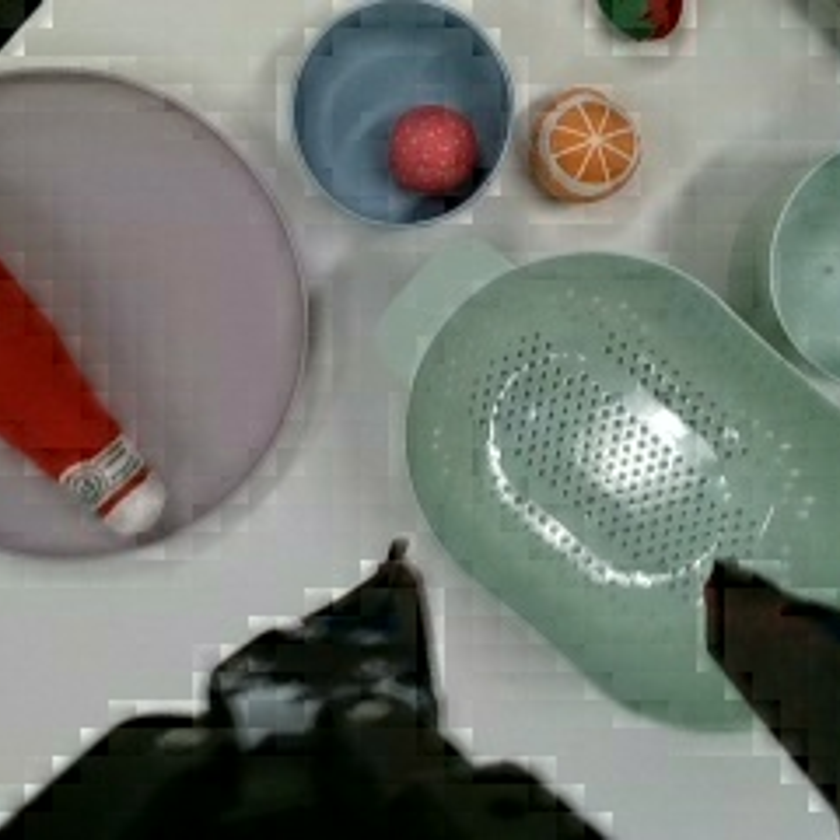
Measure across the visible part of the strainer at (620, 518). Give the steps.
Real size: about 17.4 cm
Edges: (530, 619), (771, 351)
Apparent size = sqrt((771 - 530)^2 + (619 - 351)^2) = 360 px
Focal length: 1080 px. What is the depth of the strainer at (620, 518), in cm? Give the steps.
Distance from the camera = focal length * real size / apparent size = 1080 * 17.4 / 360 = 52.2 cm
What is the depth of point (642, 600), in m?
0.551
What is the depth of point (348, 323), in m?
0.586
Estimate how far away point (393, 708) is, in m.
0.110
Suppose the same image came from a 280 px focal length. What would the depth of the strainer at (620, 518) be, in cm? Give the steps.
Distance from the camera = focal length * real size / apparent size = 280 * 17.4 / 360 = 13.5 cm
